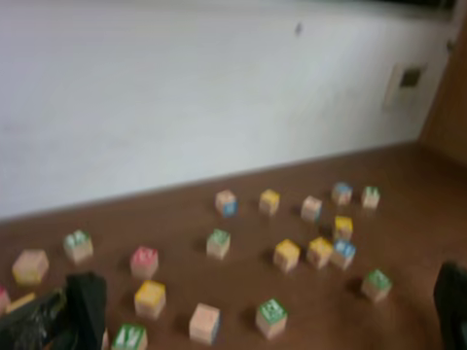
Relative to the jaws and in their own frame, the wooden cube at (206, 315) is 70 millimeters to the left, 275 millimeters down and 219 millimeters forward.
